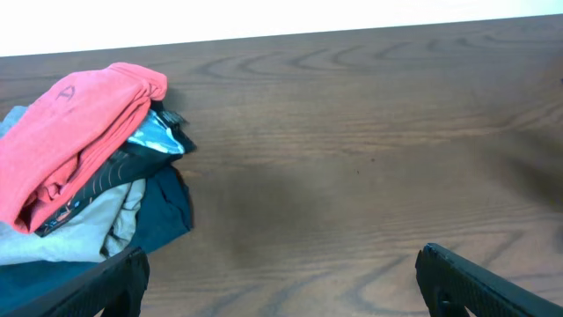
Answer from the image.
> Should the TCP slide left or right to align with the dark blue garment at (30, 278)?
Options: left | right
left
> Which one, up or down in the camera frame, makes the tool point straight at the dark blue garment at (30, 278)?
Options: up | down
down
> how far in front of the tool tip is the dark blue garment at (30, 278), along the approach
Options: 168 mm | 336 mm
168 mm
